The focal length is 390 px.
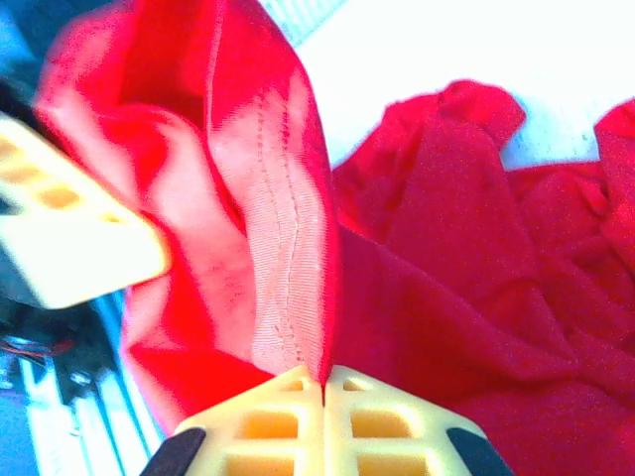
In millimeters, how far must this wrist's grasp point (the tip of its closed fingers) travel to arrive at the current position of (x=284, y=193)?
48

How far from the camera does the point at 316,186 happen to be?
92 mm

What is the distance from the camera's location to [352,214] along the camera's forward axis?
0.339 m

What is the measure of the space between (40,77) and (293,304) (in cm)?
12.2

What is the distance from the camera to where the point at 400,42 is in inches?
17.50

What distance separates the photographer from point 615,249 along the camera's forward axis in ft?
0.783

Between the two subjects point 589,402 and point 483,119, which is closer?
point 589,402

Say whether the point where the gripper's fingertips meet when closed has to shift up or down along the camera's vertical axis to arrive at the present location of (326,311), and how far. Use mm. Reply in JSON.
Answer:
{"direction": "up", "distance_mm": 20}

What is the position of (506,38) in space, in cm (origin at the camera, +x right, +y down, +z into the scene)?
(18.8, -20.5, 38.6)

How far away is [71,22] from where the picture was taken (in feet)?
1.780

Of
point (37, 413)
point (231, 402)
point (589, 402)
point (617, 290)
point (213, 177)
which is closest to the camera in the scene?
point (231, 402)

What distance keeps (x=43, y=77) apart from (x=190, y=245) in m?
0.083

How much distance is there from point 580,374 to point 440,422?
0.206 m

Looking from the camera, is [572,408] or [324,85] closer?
[572,408]

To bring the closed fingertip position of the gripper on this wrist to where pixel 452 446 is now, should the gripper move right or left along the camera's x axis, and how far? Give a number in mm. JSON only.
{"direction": "right", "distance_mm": 19}

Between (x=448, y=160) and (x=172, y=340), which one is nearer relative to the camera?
(x=172, y=340)

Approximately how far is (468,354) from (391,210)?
133mm

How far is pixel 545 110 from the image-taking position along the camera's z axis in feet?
1.101

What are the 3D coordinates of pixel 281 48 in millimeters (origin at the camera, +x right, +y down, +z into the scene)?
(-10, -50, 99)

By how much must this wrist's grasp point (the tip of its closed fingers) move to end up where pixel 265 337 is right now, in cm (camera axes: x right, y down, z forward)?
(-1.6, -0.8, 1.4)

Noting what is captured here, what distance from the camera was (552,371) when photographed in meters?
0.216

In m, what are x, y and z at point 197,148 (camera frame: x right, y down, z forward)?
(-0.035, -0.027, 0.113)

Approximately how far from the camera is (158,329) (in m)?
0.123

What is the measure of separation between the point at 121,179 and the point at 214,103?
0.130 feet

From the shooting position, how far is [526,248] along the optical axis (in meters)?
0.248

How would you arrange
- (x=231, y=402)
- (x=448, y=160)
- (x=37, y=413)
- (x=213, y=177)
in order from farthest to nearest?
(x=37, y=413), (x=448, y=160), (x=213, y=177), (x=231, y=402)

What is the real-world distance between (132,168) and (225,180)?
3.3 centimetres
